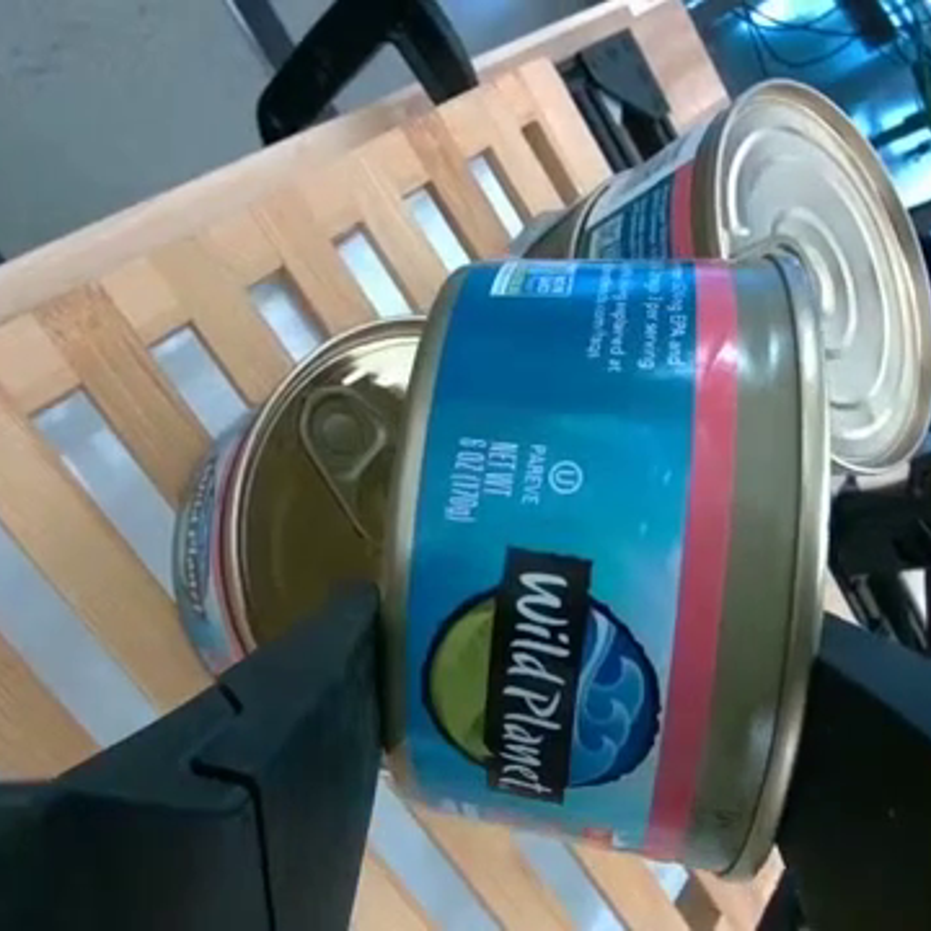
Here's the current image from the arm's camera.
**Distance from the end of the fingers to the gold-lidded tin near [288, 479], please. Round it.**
Approximately 2 inches.

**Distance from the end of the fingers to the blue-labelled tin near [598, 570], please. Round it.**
Approximately 1 inch.

